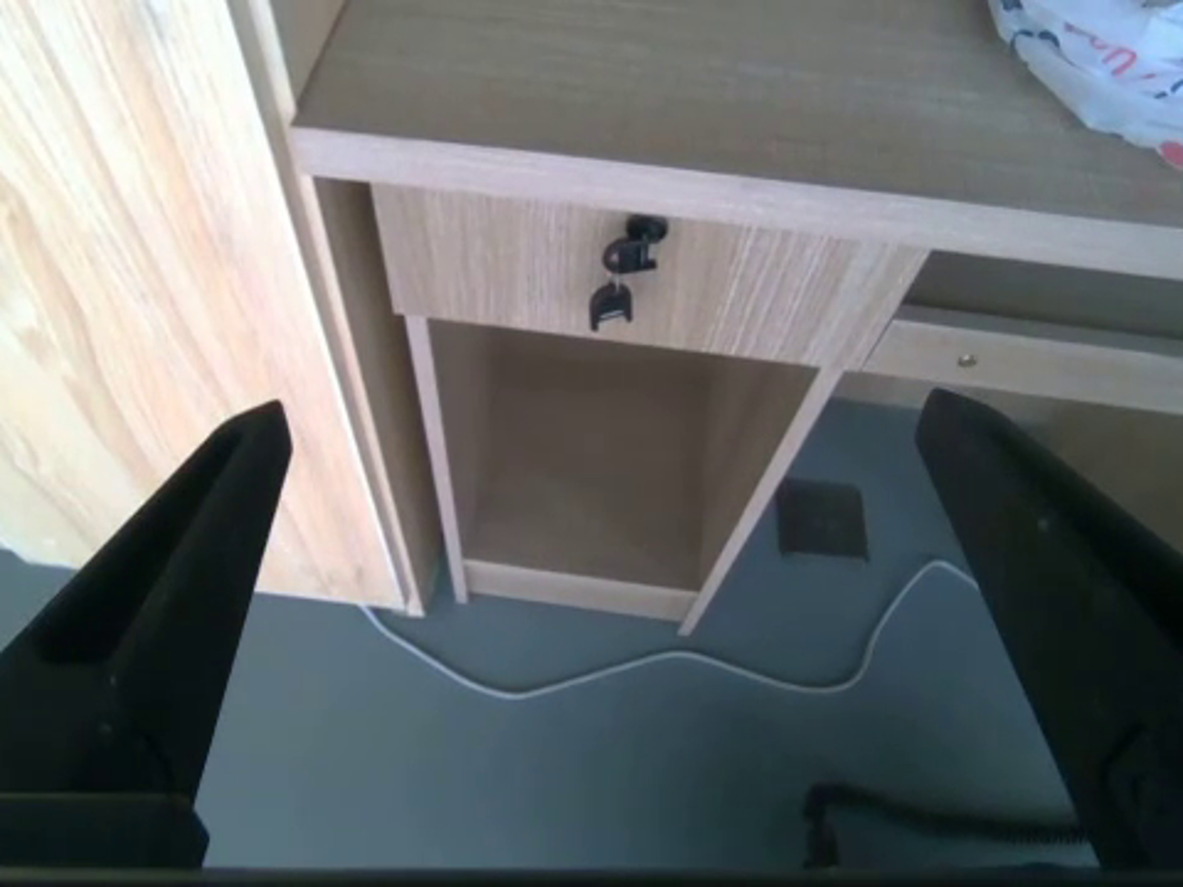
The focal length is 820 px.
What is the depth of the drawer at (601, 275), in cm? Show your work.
Actual span ≈ 28.7 cm
Edge pixels: (386, 250), (892, 309)
Span in pixels = √((892 - 386)² + (309 - 250)²) = 509 px
Depth = focal length × actual span / span in pixels = 820 × 28.7 / 509 = 46.2 cm
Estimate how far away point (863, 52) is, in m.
0.422
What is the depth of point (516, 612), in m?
0.963
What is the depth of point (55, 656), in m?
0.083
